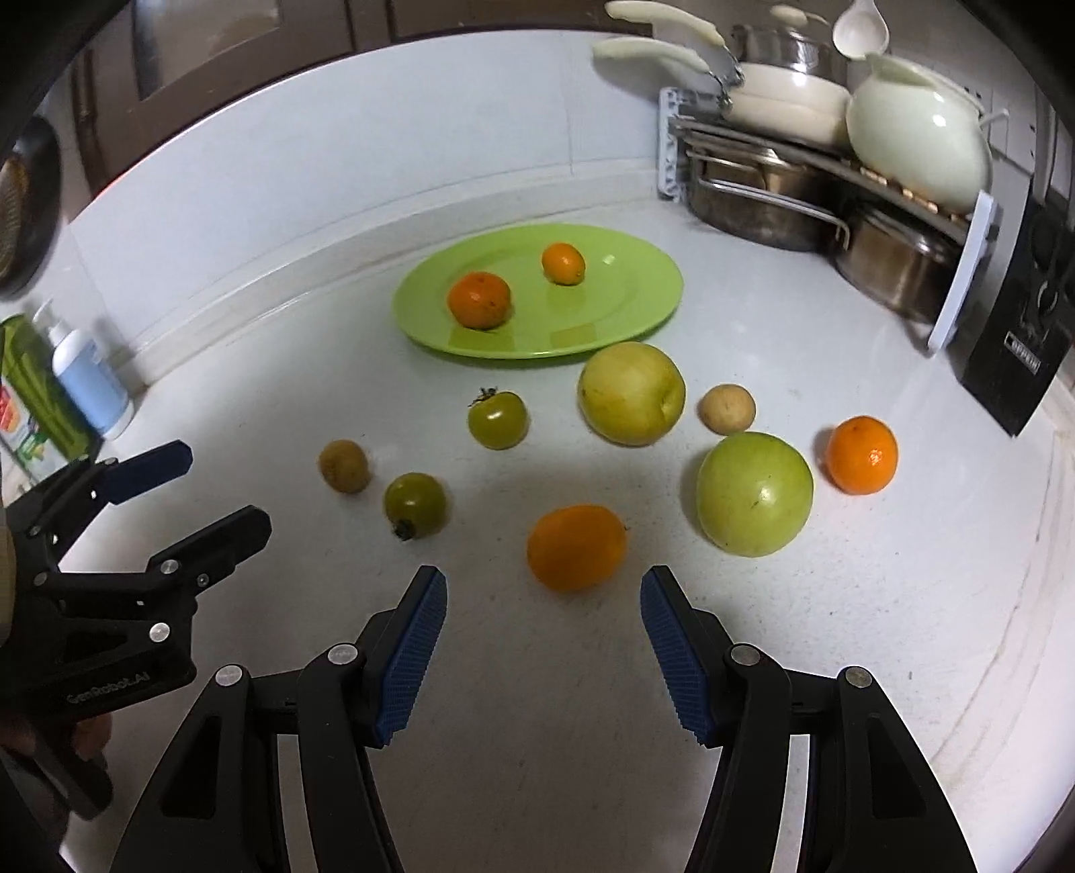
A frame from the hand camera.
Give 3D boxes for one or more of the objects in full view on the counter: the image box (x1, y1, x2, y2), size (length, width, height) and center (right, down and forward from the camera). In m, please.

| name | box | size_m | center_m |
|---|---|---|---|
| green apple | [697, 432, 814, 557] | [0.046, 0.037, 0.047] | [0.083, 0.029, 0.148] |
| green tomato | [383, 472, 447, 541] | [0.027, 0.023, 0.024] | [-0.053, 0.033, 0.176] |
| green apple | [578, 342, 686, 446] | [0.047, 0.034, 0.045] | [0.044, -0.013, 0.192] |
| small brown fruit | [318, 440, 372, 494] | [0.022, 0.021, 0.023] | [-0.098, 0.017, 0.196] |
| green tomato | [468, 389, 529, 450] | [0.029, 0.021, 0.025] | [-0.019, -0.005, 0.206] |

